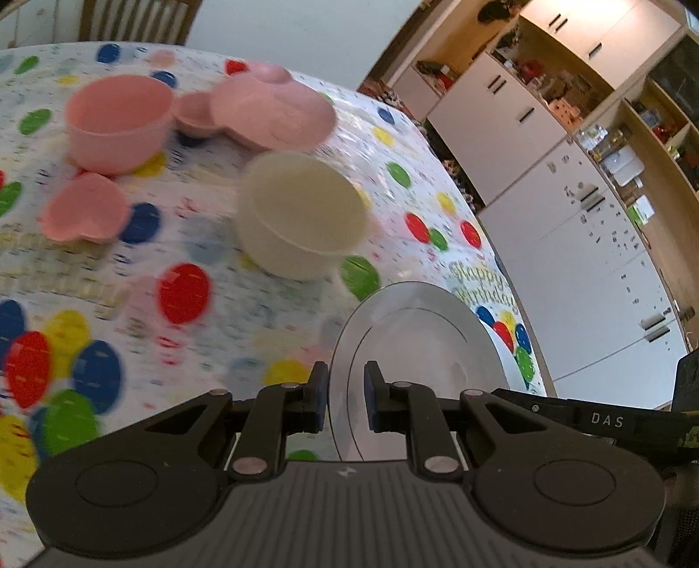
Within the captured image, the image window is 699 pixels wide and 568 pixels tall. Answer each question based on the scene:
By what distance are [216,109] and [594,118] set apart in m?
2.146

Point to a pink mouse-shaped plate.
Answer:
(271, 109)

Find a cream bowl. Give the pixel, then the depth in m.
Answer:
(302,214), 0.308 m

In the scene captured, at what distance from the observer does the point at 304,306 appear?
0.898ft

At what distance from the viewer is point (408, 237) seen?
1.302 ft

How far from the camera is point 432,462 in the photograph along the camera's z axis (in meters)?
0.060

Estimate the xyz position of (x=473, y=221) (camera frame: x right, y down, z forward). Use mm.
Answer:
(218, -119, 522)

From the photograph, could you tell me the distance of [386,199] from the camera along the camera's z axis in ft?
1.367

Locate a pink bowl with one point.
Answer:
(118, 127)

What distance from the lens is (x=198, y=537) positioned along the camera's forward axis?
0.123ft

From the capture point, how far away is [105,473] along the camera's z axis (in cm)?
4.6

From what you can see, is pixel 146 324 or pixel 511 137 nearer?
pixel 146 324

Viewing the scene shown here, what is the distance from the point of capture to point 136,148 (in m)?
0.217

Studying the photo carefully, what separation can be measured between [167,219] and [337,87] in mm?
457

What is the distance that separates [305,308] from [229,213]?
0.112 metres

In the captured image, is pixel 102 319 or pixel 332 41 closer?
pixel 102 319

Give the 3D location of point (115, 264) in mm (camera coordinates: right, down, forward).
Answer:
(-174, -21, 203)

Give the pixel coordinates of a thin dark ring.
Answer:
(420, 354)

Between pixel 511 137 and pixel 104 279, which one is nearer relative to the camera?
pixel 104 279

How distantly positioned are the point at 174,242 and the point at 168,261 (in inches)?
0.77

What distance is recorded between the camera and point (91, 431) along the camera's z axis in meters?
0.144
